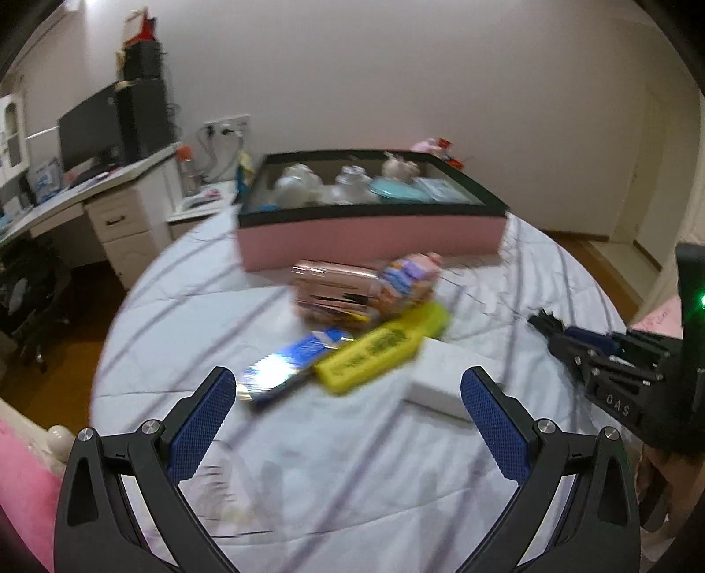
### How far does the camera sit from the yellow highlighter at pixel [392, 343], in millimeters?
169

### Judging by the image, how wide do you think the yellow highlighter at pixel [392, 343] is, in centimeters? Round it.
3

